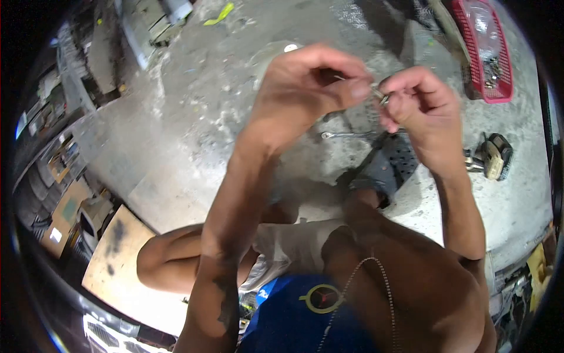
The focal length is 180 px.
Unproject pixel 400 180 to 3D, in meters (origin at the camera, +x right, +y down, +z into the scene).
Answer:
(0.255, -0.012, 0.356)

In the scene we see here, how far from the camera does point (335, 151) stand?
1.356 feet

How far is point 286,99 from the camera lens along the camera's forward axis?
13.6 centimetres

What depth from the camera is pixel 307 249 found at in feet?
1.174

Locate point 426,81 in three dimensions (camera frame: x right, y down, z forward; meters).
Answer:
(0.120, -0.090, 0.102)

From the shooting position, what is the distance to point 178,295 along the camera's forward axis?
0.863ft

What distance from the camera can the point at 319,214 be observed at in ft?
1.948

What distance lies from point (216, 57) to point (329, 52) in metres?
0.313

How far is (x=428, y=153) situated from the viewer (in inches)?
5.10

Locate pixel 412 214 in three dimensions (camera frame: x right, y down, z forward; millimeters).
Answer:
(397, 93, 475)

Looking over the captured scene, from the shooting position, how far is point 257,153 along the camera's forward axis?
18.6 cm

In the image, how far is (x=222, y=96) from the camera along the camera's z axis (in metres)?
0.373

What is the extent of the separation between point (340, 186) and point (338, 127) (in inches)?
7.82

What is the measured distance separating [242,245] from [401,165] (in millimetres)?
347

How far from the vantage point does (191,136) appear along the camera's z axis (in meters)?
0.485
